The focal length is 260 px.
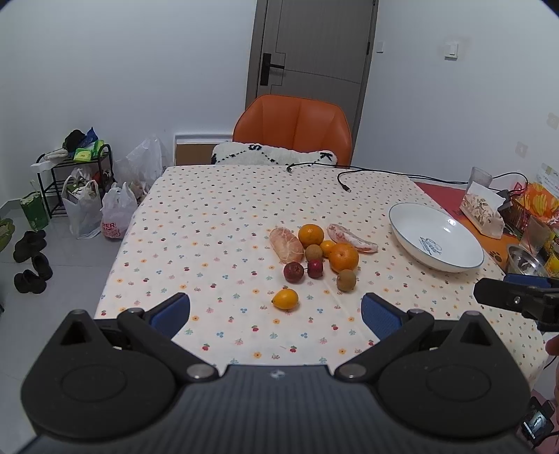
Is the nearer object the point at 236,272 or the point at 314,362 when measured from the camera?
the point at 314,362

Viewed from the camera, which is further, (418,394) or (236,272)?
(236,272)

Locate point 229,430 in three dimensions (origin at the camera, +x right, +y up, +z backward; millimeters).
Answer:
(-10, -39, -40)

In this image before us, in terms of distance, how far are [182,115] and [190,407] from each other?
1.856 meters

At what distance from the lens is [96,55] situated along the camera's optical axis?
1124 mm

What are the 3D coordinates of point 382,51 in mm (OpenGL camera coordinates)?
(731, 1277, -1383)

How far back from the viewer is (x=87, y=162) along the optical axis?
4.474 feet

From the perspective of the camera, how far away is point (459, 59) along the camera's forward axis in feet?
2.641

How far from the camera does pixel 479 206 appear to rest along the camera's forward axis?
529 millimetres

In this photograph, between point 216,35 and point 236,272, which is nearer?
point 236,272

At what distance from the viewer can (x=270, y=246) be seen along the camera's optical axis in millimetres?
386

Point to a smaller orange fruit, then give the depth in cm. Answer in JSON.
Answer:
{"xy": [327, 246], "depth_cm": 36.6}

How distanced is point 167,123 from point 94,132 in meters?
0.568

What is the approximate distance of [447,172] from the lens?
3.474 feet

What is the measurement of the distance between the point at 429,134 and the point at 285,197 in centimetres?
110.2

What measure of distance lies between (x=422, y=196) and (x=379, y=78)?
4.380 ft

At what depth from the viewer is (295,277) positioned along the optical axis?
0.319 metres

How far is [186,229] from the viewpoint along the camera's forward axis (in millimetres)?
395
